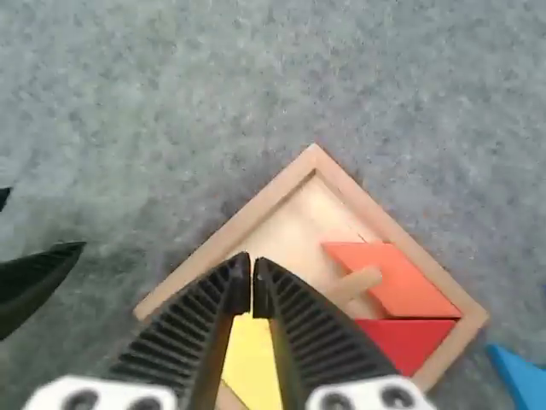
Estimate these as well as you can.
Query: Can you tell if pixel x=367, y=195 is more than 10 cm away from the camera? Yes or no?
Result: Yes
Query: Can you tell if the orange parallelogram at pixel x=392, y=273 is more than 32 cm away from the camera? Yes or no?
Result: No
Query: Can you tell if pixel x=374, y=209 is more than 40 cm away from the camera? Yes or no?
Result: No
Query: Can you tell if the yellow triangle at pixel x=247, y=363 is more than 9 cm away from the camera? Yes or no?
Result: Yes
